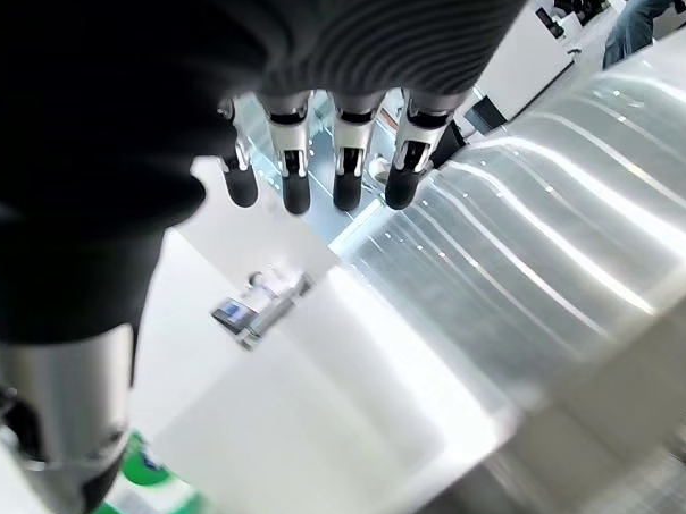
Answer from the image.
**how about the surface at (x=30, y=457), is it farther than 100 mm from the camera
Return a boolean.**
False

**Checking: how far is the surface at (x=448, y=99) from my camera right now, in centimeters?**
It's roughly 10.3 cm from the lens.

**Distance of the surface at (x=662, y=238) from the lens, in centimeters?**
It's 31.6 cm away.

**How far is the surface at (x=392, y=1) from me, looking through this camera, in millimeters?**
I'd estimate 68 mm.

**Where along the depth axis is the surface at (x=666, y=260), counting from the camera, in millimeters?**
It's 309 mm away.

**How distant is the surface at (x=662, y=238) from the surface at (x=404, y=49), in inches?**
My estimate is 13.8 in.

